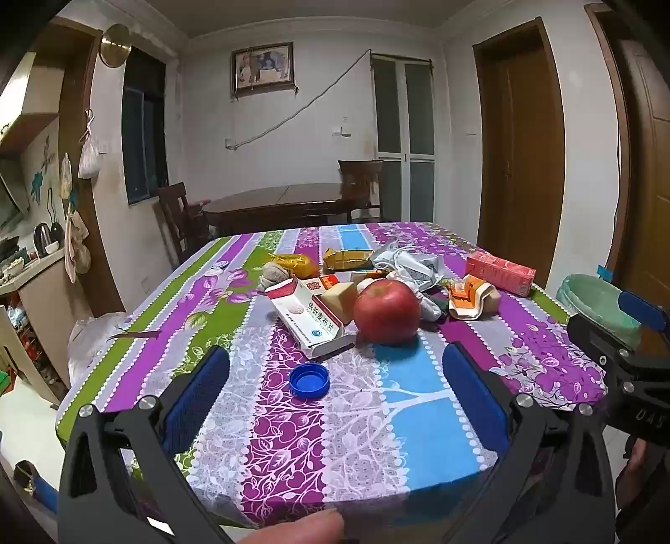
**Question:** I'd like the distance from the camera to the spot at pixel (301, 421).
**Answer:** Close to 198mm.

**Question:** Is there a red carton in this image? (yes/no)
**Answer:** Yes.

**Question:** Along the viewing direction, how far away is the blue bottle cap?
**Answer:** Estimated at 243mm.

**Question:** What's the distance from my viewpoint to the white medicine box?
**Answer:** 315mm from the camera.

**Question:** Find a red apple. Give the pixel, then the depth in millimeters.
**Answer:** (387, 311), 263mm

